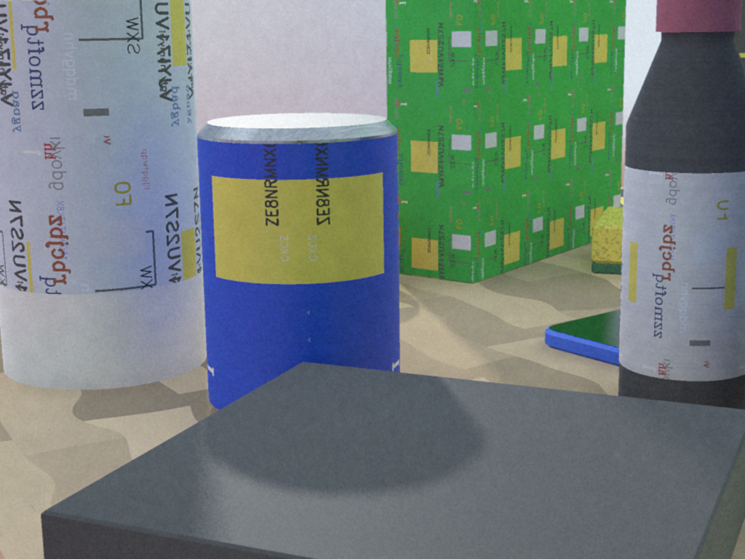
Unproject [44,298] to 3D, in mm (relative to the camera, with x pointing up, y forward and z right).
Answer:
(-8, 490, -133)

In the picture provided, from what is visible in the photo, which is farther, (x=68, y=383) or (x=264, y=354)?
(x=68, y=383)

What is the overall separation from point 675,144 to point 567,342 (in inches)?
5.24

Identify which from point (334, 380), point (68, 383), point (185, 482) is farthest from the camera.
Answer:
point (68, 383)

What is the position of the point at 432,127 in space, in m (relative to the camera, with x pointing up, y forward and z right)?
(0.085, 0.678, 0.034)

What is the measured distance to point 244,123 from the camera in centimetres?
43.9

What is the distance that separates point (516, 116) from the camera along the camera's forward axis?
2.292 feet

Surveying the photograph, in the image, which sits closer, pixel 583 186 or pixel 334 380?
pixel 334 380

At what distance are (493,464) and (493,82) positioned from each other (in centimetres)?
38.5

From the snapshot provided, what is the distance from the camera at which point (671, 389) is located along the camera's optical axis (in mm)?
447

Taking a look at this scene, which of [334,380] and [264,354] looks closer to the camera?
[334,380]

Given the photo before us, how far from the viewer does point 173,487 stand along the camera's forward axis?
0.31 m

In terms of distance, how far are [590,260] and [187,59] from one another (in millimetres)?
327

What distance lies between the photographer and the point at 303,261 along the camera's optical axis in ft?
1.39

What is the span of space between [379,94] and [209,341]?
4263 millimetres

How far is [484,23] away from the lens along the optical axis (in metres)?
0.66

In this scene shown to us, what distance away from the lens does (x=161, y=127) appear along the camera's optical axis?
490 millimetres

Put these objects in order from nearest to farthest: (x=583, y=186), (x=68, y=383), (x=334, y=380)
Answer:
(x=334, y=380)
(x=68, y=383)
(x=583, y=186)

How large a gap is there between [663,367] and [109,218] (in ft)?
0.73

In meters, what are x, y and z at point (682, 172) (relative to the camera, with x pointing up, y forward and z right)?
(0.038, 0.430, 0.110)

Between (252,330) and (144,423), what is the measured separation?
0.06m

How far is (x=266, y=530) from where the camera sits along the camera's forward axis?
28.5cm

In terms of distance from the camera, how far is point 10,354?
0.51 metres
